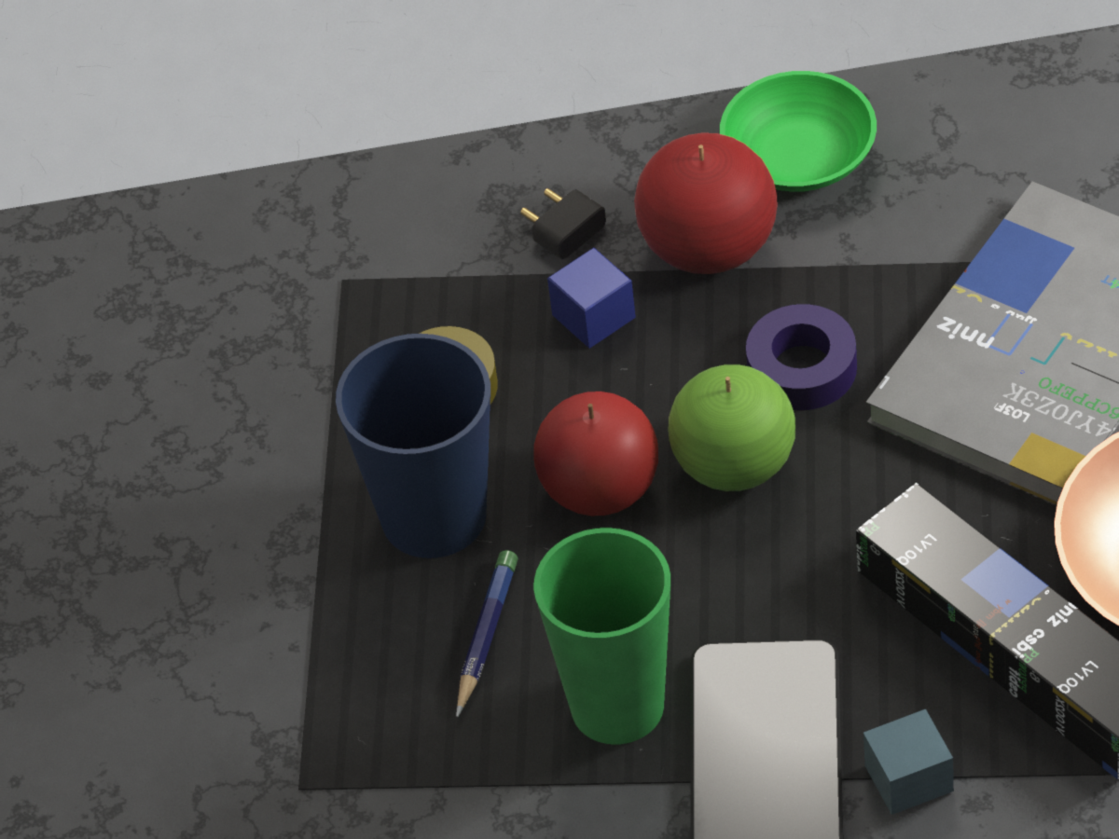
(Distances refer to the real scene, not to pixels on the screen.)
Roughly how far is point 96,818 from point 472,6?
1735 millimetres

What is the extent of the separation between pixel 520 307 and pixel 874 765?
1.247 feet

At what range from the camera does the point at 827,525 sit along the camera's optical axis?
239.0 centimetres

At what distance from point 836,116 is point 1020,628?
0.40m

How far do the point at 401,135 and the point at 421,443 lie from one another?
1.46 metres

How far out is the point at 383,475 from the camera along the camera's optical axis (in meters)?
2.33

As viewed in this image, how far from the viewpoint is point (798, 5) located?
3.91 metres

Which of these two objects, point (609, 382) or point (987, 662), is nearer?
point (987, 662)

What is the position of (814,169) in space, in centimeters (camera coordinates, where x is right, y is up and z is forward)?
(14.5, 14.2, 254.8)

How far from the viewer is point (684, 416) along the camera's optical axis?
7.796 feet

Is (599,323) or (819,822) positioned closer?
(819,822)

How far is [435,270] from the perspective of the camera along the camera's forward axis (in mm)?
2528

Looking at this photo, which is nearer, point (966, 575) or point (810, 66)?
point (966, 575)

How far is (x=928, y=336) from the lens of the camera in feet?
8.02

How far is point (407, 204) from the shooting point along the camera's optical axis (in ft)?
8.40

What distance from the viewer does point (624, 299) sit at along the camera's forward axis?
2474 millimetres

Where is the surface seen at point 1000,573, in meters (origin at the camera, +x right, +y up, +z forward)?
(0.227, -0.080, 2.313)

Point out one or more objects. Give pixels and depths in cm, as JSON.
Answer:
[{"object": "book", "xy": [1018, 350], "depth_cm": 243.1}, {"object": "cube", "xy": [591, 297], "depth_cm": 246.0}]
